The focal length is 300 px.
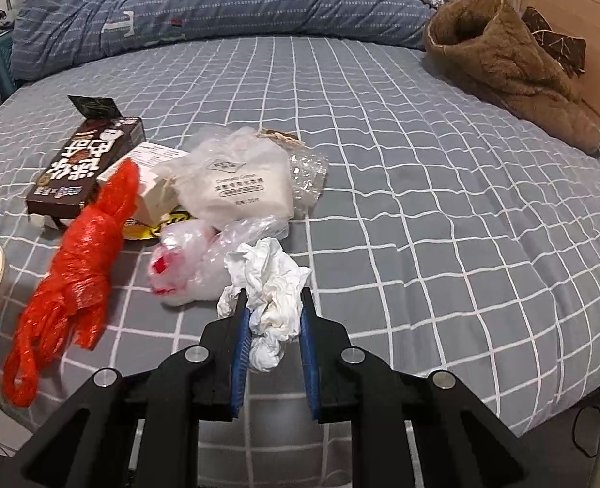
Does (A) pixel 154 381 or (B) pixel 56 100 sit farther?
(B) pixel 56 100

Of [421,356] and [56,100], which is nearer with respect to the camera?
[421,356]

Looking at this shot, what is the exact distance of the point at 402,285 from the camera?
225mm

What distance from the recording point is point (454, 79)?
0.54 metres

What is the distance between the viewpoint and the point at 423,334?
0.20 metres

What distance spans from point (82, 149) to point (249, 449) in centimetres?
33.3

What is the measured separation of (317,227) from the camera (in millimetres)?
261

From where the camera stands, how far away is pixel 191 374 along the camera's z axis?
6.7 cm

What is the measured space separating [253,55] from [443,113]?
0.46 metres

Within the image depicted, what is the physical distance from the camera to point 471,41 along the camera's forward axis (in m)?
0.45

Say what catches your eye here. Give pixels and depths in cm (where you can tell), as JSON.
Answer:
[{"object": "grey checked bed", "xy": [439, 210], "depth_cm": 28.2}, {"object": "crumpled white tissue", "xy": [270, 288]}, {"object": "white pouch", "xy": [241, 185], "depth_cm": 20.2}, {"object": "brown coat", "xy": [507, 64], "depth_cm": 40.7}, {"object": "red plastic bag", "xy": [86, 259], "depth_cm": 17.1}]

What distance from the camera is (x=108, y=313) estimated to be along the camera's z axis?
0.19 meters

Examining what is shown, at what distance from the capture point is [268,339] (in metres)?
0.11

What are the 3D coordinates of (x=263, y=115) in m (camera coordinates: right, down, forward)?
(-0.050, -0.179, 0.389)

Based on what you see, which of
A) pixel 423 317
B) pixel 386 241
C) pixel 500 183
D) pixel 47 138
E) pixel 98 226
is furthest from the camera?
pixel 47 138

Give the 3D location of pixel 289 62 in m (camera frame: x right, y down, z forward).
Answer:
(-0.017, -0.396, 0.568)

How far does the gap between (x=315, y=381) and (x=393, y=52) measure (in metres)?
0.86

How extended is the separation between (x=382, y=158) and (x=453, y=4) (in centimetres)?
52.2
